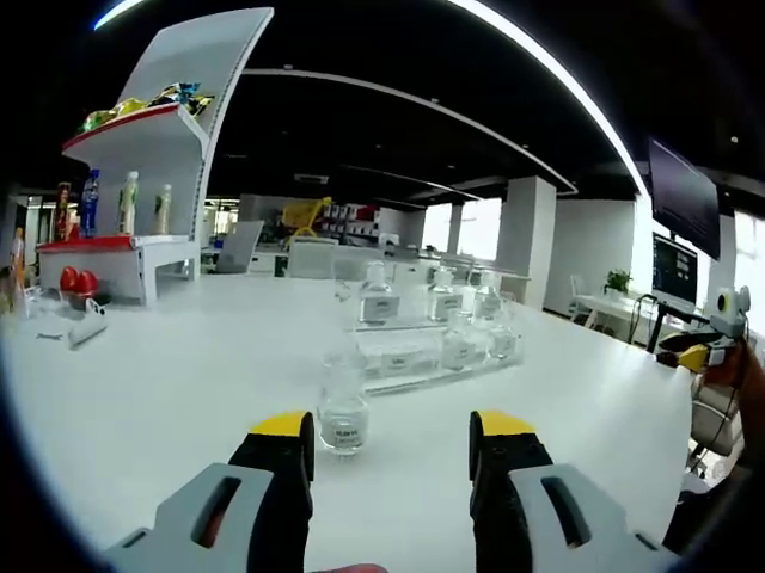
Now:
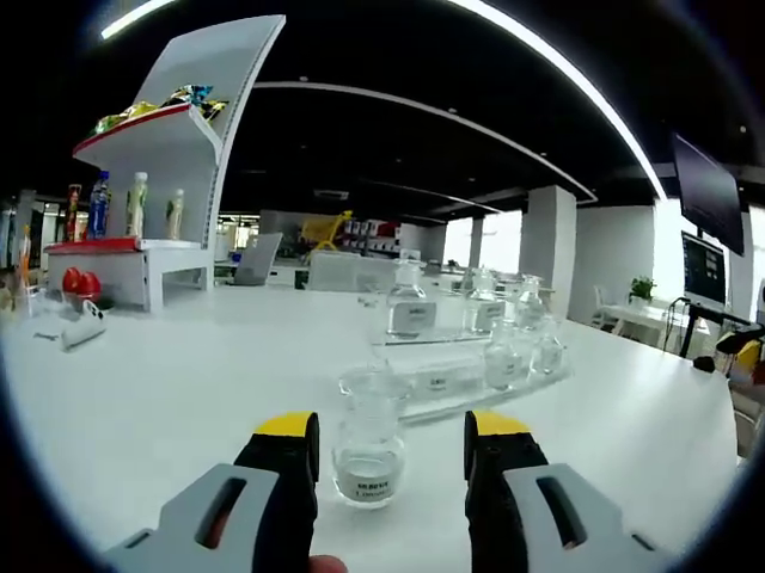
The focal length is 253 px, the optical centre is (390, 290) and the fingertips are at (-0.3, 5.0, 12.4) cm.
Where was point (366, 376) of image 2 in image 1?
[340, 355]
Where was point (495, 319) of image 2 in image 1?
[452, 310]
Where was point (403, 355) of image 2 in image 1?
[370, 339]
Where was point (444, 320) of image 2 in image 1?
[406, 310]
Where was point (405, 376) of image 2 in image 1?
[371, 357]
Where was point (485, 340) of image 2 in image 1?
[443, 328]
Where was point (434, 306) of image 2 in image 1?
[397, 299]
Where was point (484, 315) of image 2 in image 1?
[442, 306]
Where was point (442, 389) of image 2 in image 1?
[402, 368]
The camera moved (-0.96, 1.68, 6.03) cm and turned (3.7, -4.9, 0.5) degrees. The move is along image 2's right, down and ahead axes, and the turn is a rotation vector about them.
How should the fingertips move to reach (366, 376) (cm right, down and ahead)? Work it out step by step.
Match in image 1: (340, 355)
Lens distortion: small
Without the rotation = (340, 355) rotated by (-3.7, 4.9, -0.5) degrees = (362, 372)
Disparity in x = 362 - 366 = -4 px, too small to triangulate
Depth ≈ 13.1 cm
Right of the camera ≈ -1.3 cm
Down from the camera ≈ 4.7 cm
Offset = (right, down, depth) - fingertips = (-1.3, 4.7, 13.1) - (-0.3, 5.0, 12.4) = (-1.0, -0.3, 0.7) cm
Would the fingertips close on that exact spot? maybe
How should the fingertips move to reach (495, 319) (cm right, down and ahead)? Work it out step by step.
Match in image 1: (452, 310)
Lens distortion: too large to triangulate
Depth ≈ 31.1 cm
Right of the camera ≈ 13.8 cm
Down from the camera ≈ 3.8 cm
Offset = (right, down, depth) - fingertips = (13.8, 3.8, 31.1) - (-0.3, 5.0, 12.4) = (14.1, -1.2, 18.7) cm
Would the fingertips close on that exact spot? no
